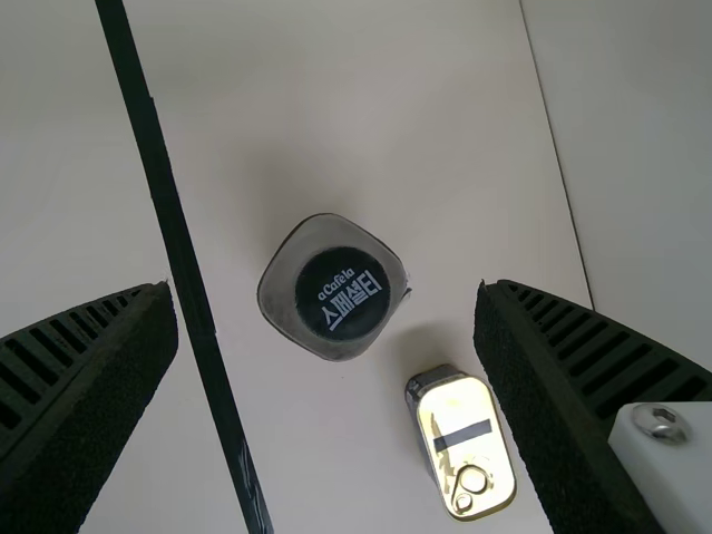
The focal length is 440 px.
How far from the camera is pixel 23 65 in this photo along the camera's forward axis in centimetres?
30.8

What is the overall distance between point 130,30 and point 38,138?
0.337 feet

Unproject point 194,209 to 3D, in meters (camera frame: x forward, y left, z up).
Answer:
(0.324, 0.120, 0.043)

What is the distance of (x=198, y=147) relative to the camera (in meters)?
0.32

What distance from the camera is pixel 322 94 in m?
0.34

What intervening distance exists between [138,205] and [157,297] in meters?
0.24

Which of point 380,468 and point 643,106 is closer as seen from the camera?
point 643,106

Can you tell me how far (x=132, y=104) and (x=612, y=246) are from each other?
0.38 m

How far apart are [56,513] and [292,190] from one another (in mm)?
283

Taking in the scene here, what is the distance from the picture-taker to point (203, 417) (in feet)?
1.07

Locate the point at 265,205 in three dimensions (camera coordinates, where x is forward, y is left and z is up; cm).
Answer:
(33.1, 6.8, 4.6)

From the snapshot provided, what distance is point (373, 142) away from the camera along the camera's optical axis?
1.119 feet

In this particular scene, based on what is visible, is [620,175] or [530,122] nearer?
[620,175]

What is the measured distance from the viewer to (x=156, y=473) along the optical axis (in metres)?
0.32

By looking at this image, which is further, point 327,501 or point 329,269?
point 327,501

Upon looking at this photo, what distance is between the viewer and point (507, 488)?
0.31m

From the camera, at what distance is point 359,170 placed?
0.34 meters

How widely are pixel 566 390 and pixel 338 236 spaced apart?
0.411 ft

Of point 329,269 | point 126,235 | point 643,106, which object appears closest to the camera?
point 329,269

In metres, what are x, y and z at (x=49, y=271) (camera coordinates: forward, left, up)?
(0.311, 0.220, -0.003)

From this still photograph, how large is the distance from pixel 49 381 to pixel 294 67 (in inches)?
12.10

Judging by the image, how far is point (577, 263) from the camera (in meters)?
0.36

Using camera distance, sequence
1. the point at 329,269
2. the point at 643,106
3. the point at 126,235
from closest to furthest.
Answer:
the point at 329,269
the point at 643,106
the point at 126,235
